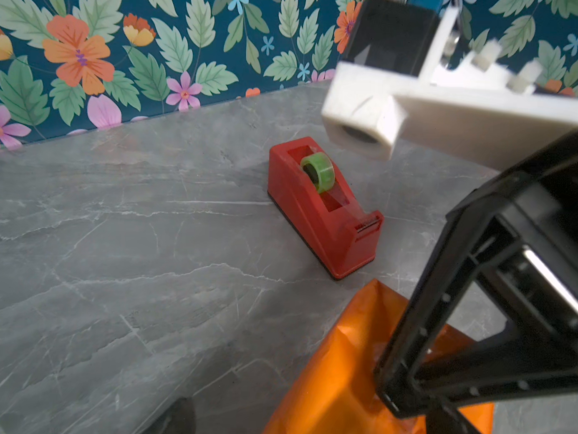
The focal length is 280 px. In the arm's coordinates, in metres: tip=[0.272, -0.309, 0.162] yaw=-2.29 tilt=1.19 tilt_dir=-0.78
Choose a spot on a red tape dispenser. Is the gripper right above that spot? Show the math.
Red tape dispenser: pixel (309, 189)
Where the gripper would land: (311, 421)
Offset right in the picture ≈ 0.003 m
Offset up in the picture ≈ 0.215 m
Picture right, in the arm's axes = (cos(yaw), sin(yaw)) = (cos(-2.29), sin(-2.29)) = (-0.659, -0.752)
Picture up, in the arm's axes = (-sin(yaw), cos(yaw)) = (0.752, -0.659)
Move = offset right × picture right + offset up × picture up = 0.003 × (-0.659, -0.752) + 0.215 × (0.752, -0.659) = (0.160, -0.144) m
Target = tip + move = (0.272, -0.309) + (0.160, -0.144) = (0.432, -0.453) m
Length of the move = √(0.160² + (-0.144)²) = 0.215 m
Lined up (within 0.02 m)? 0.215 ≥ 0.02, so no
